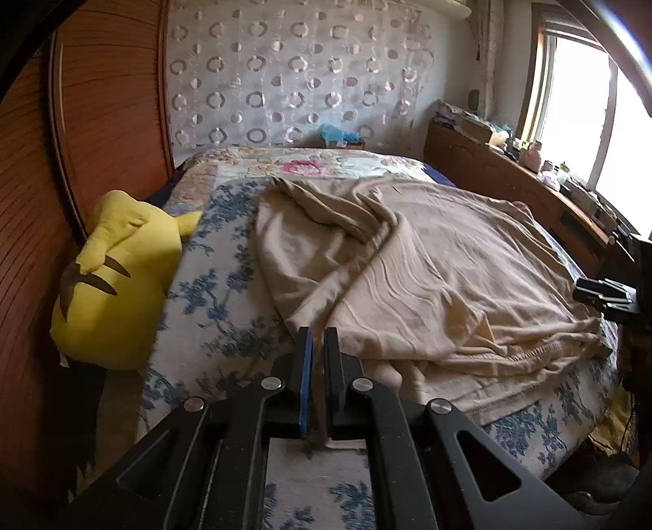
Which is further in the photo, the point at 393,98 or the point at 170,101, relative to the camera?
the point at 393,98

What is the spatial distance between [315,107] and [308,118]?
0.114 m

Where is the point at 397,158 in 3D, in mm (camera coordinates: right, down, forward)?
(480, -715, 1391)

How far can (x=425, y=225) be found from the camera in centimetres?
30.1

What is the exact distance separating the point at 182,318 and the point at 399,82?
2239mm

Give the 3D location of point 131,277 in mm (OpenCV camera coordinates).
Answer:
(-326, 5, 348)

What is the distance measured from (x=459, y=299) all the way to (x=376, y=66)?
6.903 feet

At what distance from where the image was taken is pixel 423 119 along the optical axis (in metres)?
1.800

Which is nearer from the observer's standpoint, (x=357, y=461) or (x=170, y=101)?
(x=357, y=461)

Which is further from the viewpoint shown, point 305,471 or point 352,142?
point 352,142

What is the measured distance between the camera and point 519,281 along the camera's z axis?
0.233 meters

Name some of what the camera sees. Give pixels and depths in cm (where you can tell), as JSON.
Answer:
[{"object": "wooden wardrobe", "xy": [102, 122]}, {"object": "wooden counter", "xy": [530, 196]}, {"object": "floral bedspread", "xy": [220, 310], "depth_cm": 18.6}, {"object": "large beige garment", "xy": [428, 277], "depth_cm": 21.4}, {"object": "yellow plush toy", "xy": [118, 281], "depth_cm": 31.7}]

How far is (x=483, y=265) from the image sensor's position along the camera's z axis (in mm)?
251

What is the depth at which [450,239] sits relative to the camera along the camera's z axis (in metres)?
0.282

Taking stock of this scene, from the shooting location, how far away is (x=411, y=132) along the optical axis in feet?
6.133

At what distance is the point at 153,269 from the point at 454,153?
6.867 feet

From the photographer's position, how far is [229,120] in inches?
62.79

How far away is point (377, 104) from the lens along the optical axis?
168.4cm
